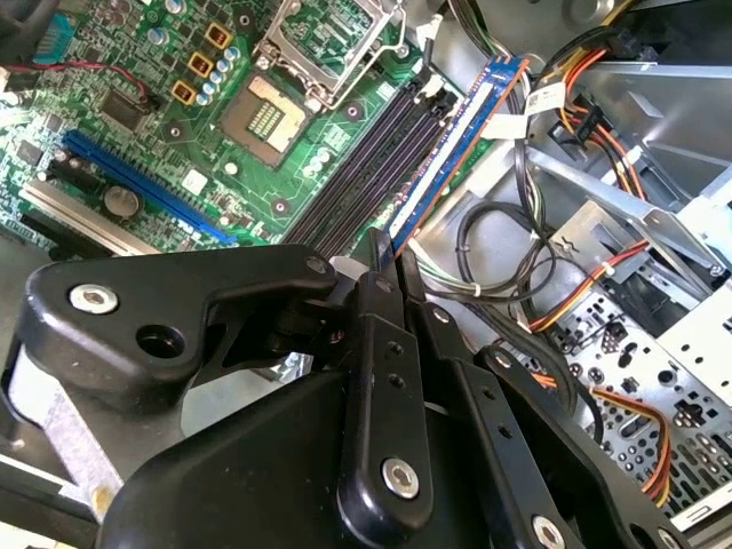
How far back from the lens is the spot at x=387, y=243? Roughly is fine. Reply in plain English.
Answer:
From where the picture was taken, the spot at x=387, y=243 is about 0.15 meters away.
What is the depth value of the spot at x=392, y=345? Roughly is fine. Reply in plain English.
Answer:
Judging by eye, the spot at x=392, y=345 is 0.09 meters from the camera.
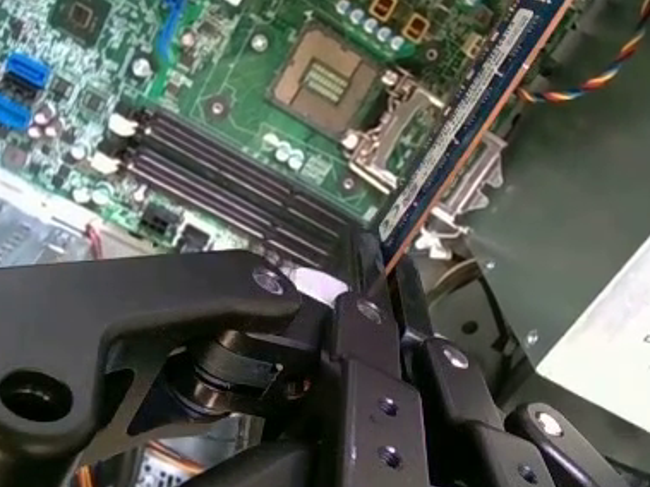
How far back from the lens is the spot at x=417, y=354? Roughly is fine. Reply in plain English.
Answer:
From where the picture was taken, the spot at x=417, y=354 is about 0.13 meters away.
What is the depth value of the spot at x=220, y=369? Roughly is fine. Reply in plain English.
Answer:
Judging by eye, the spot at x=220, y=369 is 0.10 meters from the camera.
